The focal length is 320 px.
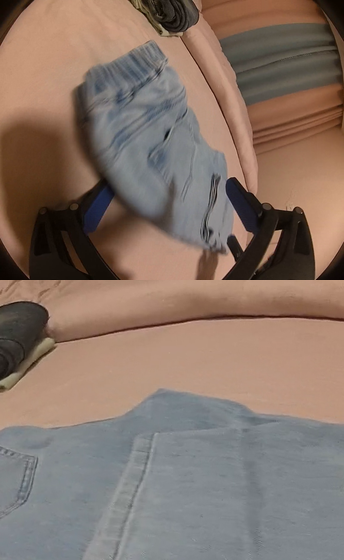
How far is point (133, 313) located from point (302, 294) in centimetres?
30.6

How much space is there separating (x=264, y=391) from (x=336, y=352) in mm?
149

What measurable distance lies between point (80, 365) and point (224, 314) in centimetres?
26.6

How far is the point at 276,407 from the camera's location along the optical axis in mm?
302

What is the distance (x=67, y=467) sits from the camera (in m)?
0.222

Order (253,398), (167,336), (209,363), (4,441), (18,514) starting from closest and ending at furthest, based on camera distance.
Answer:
(18,514), (4,441), (253,398), (209,363), (167,336)

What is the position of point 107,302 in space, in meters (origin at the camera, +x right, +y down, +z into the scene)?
(-0.123, -0.239, 0.608)

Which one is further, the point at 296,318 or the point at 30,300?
the point at 30,300

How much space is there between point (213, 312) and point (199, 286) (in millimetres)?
52

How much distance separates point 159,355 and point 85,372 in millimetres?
115

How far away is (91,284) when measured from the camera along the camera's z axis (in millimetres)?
985

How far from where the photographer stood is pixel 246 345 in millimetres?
445

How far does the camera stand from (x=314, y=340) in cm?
42.9

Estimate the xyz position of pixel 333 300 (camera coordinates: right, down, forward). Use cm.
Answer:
(27.0, -21.3, 47.0)

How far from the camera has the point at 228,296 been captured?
1.745 ft

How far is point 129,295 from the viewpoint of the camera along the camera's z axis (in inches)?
23.33

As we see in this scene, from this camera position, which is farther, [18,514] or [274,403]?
[274,403]

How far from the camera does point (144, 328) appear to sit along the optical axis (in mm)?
602

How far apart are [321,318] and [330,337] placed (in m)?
0.094

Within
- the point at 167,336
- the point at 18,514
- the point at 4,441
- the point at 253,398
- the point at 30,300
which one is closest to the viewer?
the point at 18,514

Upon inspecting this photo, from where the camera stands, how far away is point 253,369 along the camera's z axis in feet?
1.256

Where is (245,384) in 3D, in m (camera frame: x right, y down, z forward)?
(0.081, -0.041, 0.354)
